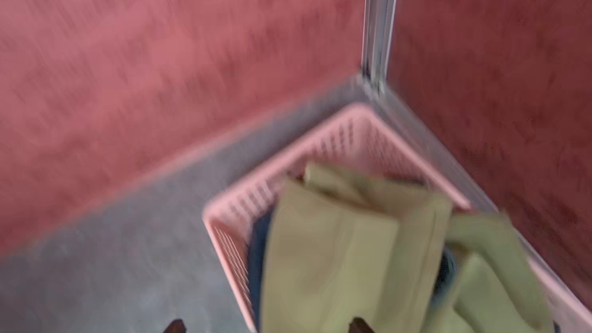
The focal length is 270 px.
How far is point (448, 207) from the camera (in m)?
0.234
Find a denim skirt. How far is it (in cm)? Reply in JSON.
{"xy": [258, 252], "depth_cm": 32.8}
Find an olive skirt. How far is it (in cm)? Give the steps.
Location: (333, 273)
Edge pixels: (261, 295), (545, 295)
Span in the image = 545 - 261 = 284 px
Actual span ≈ 25.4 cm
Distance from the camera = focal length · actual span / span in the image = 270 · 25.4 / 284 = 24.1 cm
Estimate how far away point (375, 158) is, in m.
0.402
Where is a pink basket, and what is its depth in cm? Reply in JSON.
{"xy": [237, 231], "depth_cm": 39.8}
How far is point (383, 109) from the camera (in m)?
0.477
